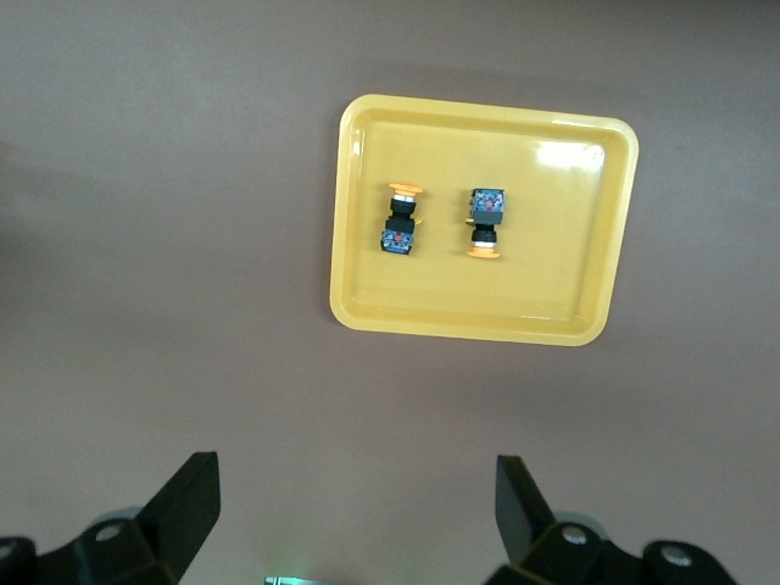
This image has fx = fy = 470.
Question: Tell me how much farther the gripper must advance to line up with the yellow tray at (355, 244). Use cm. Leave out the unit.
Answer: 41.4

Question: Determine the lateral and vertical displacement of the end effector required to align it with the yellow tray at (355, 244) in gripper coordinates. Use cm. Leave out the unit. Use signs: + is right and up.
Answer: -3.1, 7.2

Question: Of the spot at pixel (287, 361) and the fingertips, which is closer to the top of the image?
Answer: the spot at pixel (287, 361)

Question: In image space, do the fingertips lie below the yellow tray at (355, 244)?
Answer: yes

